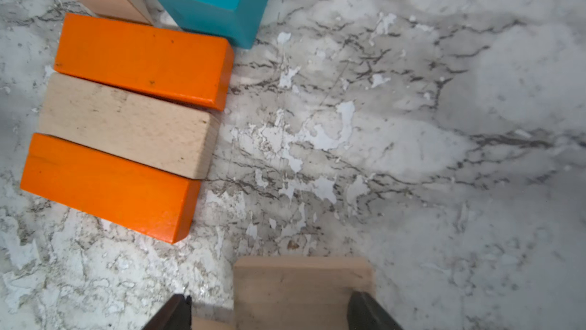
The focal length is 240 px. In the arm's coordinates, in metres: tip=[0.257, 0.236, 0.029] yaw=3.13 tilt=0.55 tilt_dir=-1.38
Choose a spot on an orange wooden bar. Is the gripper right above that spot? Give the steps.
Orange wooden bar: at (173, 65)
Spot straight below the gripper: (264, 306)
Offset right in the image ~ -0.042 m
Offset up in the image ~ 0.097 m
Image right, in the arm's axes = (cos(yaw), sin(yaw)) = (cos(3.13), sin(3.13)) = (-1.000, 0.012)
Image up, in the arm's axes = (-sin(yaw), cos(yaw)) = (-0.012, -1.000)
Move = offset right * image right + offset up * image up = -0.042 * (-1.000, 0.012) + 0.097 * (-0.012, -1.000) = (0.041, -0.098) m
Target = tip + move = (0.257, 0.236) + (0.041, -0.098) = (0.298, 0.138) m
Distance to move = sqrt(0.041**2 + (-0.098)**2) = 0.106 m
Lined up (within 0.02 m)? 0.106 >= 0.02, so no
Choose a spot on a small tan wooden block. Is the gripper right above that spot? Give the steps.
Small tan wooden block: at (164, 134)
Spot straight below the gripper: (264, 306)
Offset right in the image ~ -0.046 m
Offset up in the image ~ 0.067 m
Image right, in the arm's axes = (cos(yaw), sin(yaw)) = (cos(3.13), sin(3.13)) = (-1.000, 0.012)
Image up, in the arm's axes = (-sin(yaw), cos(yaw)) = (-0.012, -1.000)
Move = offset right * image right + offset up * image up = -0.046 * (-1.000, 0.012) + 0.067 * (-0.012, -1.000) = (0.045, -0.068) m
Target = tip + move = (0.257, 0.236) + (0.045, -0.068) = (0.302, 0.168) m
Distance to move = sqrt(0.045**2 + (-0.068)**2) = 0.082 m
Lined up (within 0.02 m)? 0.082 >= 0.02, so no
